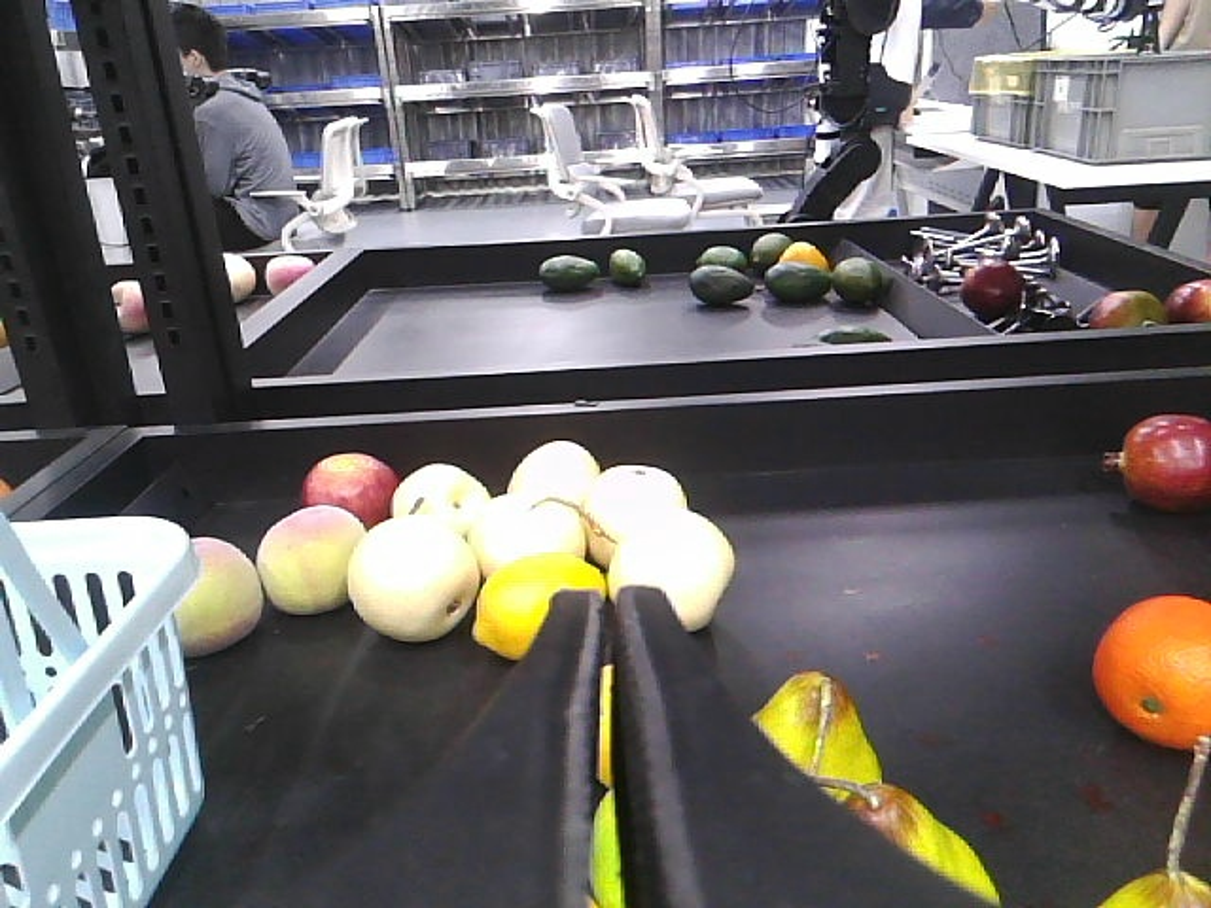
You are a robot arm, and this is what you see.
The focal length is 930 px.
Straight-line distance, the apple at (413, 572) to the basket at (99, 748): 23.7 cm.
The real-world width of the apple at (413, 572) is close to 8.1 cm.
